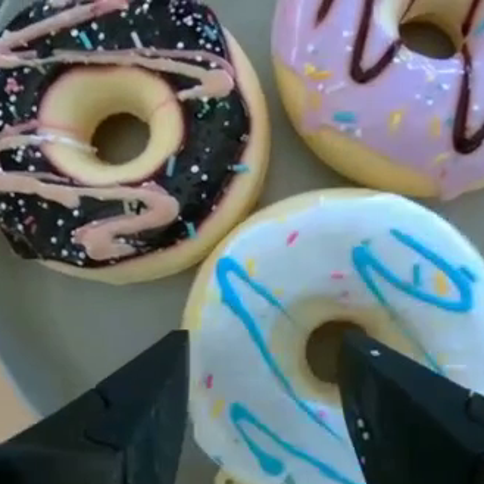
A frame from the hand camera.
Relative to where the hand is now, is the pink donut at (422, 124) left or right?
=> right
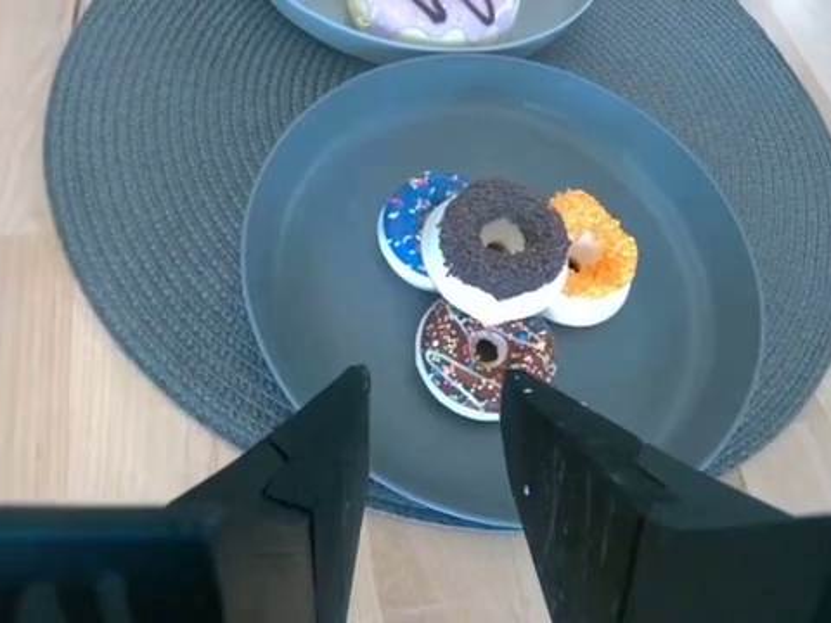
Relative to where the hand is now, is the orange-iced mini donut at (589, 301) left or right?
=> right
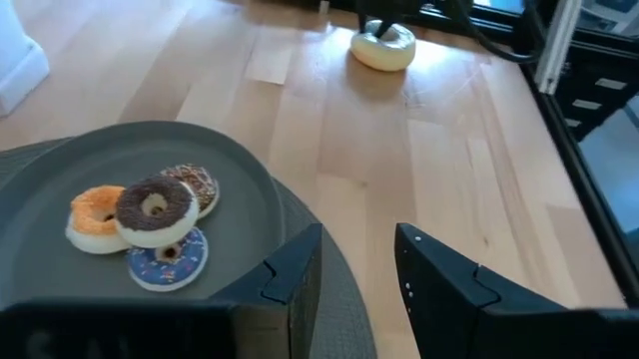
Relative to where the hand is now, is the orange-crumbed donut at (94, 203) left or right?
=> left
